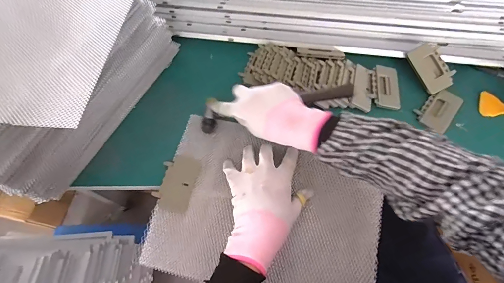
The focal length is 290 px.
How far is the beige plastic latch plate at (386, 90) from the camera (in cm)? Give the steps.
Endpoints: (388, 67), (387, 108)
Physical size ≈ 7.7 cm
Size in pixels = √((388 - 387)² + (108 - 67)²) = 41 px
Depth = focal length × physical size / size in pixels = 290 × 7.7 / 41 = 54.5 cm
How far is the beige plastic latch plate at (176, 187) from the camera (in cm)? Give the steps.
Endpoints: (187, 156), (169, 211)
Physical size ≈ 9.3 cm
Size in pixels = √((187 - 169)² + (211 - 156)²) = 58 px
Depth = focal length × physical size / size in pixels = 290 × 9.3 / 58 = 46.5 cm
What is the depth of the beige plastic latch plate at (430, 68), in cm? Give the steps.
Endpoints: (419, 45), (446, 88)
Physical size ≈ 9.3 cm
Size in pixels = √((446 - 419)² + (88 - 45)²) = 51 px
Depth = focal length × physical size / size in pixels = 290 × 9.3 / 51 = 52.9 cm
